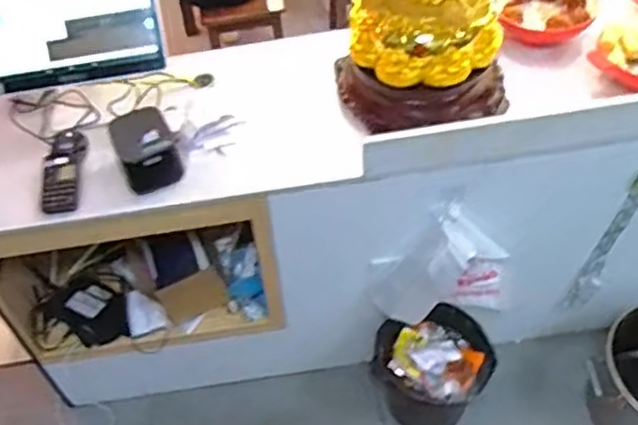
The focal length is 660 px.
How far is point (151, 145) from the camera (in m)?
1.240
